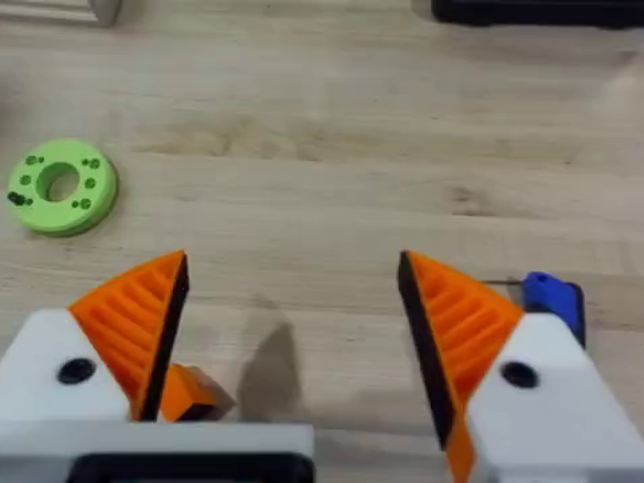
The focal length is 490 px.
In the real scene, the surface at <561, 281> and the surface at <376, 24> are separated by 0.30 m, point to point.
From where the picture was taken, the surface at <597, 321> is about 0.41 m away.
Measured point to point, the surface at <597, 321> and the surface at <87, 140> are 0.47 m apart.
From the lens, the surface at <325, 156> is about 0.45 m away.
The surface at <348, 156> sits 0.45 m from the camera.
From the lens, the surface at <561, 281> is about 0.38 m away.
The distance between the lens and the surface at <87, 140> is 0.44 m.
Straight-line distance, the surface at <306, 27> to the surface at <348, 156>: 0.15 m.
